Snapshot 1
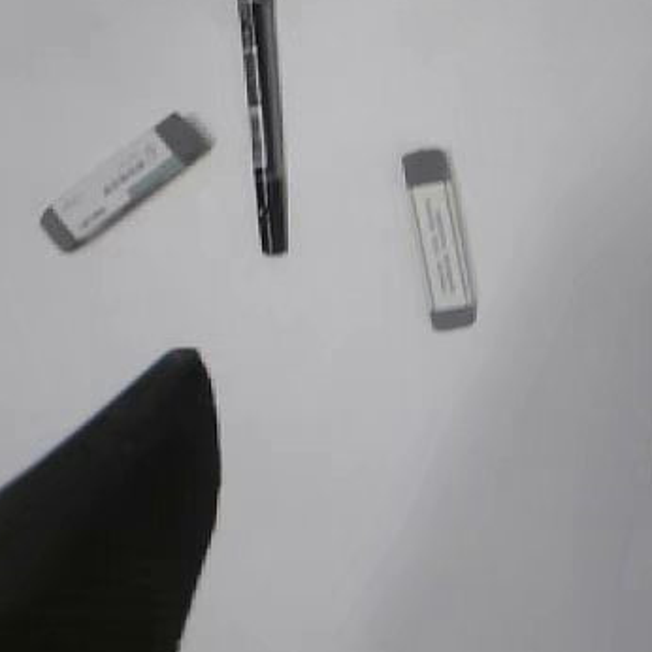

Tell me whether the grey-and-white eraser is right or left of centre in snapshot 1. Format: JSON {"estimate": "right"}
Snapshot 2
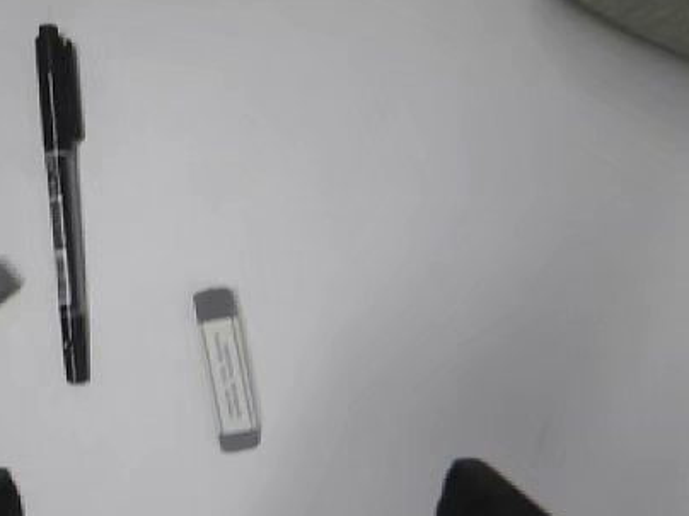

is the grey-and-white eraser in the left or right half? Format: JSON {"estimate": "left"}
